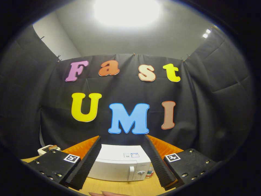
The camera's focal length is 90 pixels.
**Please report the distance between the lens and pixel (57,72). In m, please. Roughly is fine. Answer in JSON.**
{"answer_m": 0.80}

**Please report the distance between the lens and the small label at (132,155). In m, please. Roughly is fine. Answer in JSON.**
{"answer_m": 0.42}

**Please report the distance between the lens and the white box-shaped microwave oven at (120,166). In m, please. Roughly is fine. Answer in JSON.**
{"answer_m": 0.31}

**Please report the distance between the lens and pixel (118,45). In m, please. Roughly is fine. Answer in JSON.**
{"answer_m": 1.82}

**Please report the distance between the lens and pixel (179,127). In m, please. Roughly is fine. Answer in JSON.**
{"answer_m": 0.70}

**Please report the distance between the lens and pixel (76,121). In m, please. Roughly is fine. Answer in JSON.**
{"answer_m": 0.67}

